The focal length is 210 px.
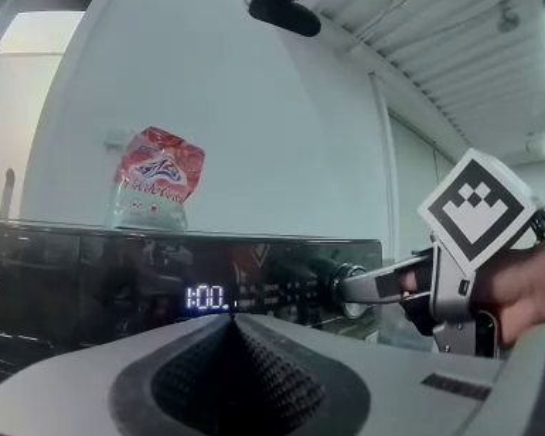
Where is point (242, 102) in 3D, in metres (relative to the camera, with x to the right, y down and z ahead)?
(-0.158, -0.689, 1.170)

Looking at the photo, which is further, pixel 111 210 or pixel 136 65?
pixel 136 65

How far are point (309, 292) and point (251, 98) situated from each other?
127.3 cm

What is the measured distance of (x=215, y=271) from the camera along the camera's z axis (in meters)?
0.186

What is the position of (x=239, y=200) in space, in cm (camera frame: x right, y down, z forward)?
(-17.2, -9.5, 113.0)

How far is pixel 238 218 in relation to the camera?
1.120 metres

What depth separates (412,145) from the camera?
2728mm

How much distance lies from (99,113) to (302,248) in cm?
112.2

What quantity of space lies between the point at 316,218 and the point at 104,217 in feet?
3.995

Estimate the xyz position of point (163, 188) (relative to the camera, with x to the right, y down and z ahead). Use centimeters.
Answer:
(-23.5, -6.4, 42.1)

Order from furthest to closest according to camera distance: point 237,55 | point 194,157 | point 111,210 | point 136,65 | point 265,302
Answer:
point 237,55, point 136,65, point 194,157, point 111,210, point 265,302

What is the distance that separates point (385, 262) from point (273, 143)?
4.632ft

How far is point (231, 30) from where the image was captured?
1160 mm

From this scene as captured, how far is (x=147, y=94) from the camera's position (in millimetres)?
878

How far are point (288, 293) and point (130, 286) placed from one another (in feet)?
0.508

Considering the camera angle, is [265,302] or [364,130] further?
[364,130]

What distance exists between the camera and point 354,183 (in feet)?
5.449

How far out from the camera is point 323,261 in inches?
10.17

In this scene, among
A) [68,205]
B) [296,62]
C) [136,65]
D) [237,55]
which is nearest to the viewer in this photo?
[68,205]

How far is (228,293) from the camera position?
190 mm

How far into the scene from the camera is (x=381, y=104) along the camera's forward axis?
203.1 cm

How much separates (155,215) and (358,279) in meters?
0.372

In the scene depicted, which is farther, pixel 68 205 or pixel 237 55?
pixel 237 55
